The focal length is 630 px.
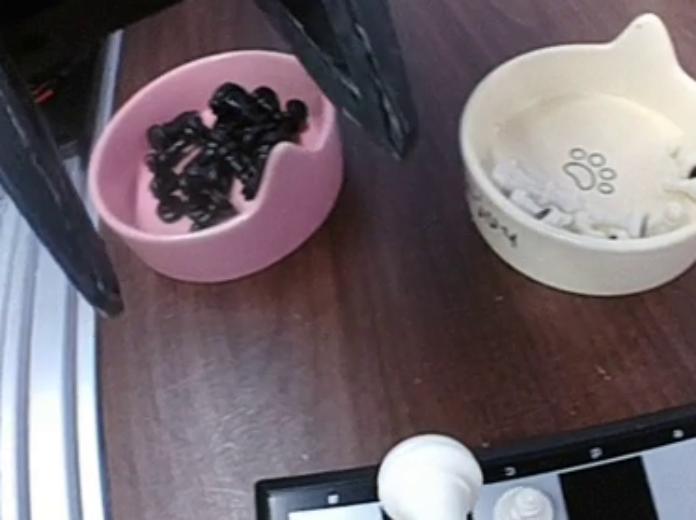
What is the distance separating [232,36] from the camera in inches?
16.32

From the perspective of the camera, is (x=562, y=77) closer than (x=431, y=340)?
No

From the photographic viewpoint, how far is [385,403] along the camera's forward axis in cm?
24.9

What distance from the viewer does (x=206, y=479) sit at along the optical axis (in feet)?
0.802

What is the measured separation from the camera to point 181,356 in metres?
0.279

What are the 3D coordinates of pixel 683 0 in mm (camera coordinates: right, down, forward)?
(222, -179, 362)

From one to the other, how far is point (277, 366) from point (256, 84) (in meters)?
0.160

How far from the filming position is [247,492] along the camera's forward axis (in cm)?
23.8

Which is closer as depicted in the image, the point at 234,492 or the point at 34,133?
the point at 34,133

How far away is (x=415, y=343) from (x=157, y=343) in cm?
11.9

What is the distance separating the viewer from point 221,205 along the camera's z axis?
0.303m

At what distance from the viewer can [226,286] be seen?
0.970 ft

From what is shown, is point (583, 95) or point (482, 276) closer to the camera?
point (482, 276)

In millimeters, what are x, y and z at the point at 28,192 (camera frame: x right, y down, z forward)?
(-50, -10, 91)

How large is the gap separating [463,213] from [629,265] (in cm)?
8.6

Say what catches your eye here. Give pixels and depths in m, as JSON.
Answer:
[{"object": "cat-shaped bowl", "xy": [607, 176], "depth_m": 0.277}]

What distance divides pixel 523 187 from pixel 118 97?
0.277 m

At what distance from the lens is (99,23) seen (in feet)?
0.475
